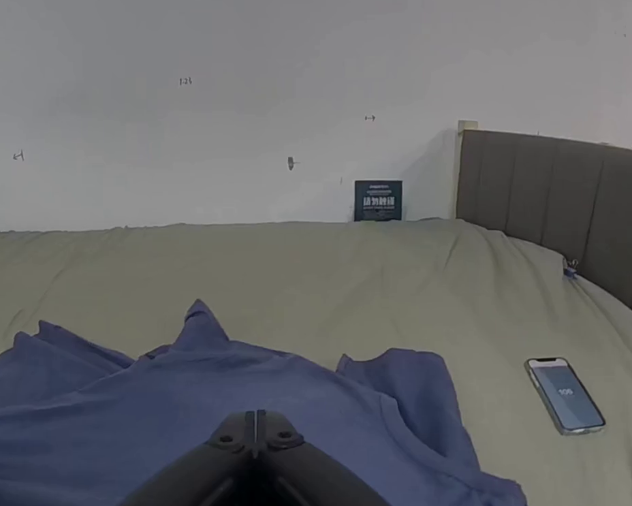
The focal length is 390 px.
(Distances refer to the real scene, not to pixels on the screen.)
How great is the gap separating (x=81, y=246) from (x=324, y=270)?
663 mm

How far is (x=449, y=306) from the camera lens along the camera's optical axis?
0.653 metres

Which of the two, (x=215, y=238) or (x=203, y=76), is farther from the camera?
(x=203, y=76)

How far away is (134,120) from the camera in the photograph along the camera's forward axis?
3.699ft

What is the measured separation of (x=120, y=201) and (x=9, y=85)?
624 millimetres

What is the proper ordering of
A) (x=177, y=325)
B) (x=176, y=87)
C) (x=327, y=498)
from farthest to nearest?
1. (x=176, y=87)
2. (x=177, y=325)
3. (x=327, y=498)

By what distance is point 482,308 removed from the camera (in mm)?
647

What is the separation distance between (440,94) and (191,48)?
0.865 m

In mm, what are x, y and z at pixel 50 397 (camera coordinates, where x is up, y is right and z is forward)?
(-172, -303, 357)

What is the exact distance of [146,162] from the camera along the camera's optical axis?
1.177 meters

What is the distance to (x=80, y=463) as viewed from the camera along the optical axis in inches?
11.23

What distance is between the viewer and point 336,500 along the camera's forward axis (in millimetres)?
68

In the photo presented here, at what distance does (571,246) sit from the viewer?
2.458 feet

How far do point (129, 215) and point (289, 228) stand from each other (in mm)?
569

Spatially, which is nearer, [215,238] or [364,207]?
[215,238]

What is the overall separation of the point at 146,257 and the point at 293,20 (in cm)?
88.7

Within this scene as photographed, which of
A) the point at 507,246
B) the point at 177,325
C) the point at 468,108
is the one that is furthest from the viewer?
the point at 468,108

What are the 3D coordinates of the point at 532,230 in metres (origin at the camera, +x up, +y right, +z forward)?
(0.055, 0.550, 0.893)

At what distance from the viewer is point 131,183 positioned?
3.891ft

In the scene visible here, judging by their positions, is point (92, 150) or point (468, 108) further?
point (468, 108)

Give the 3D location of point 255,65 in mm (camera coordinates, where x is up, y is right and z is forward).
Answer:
(608, -182, 1149)

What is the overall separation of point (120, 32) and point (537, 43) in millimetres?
1559

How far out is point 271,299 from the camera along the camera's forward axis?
26.41 inches
